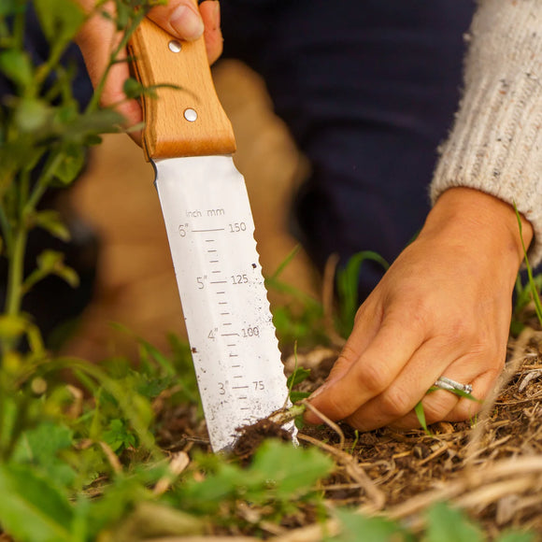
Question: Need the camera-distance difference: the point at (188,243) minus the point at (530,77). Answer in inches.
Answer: -3.1 inches

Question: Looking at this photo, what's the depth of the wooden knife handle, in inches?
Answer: 16.8 inches

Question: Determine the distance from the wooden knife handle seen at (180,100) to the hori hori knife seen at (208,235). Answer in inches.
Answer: 2.6 inches

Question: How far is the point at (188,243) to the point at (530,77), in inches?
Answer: 8.6 inches

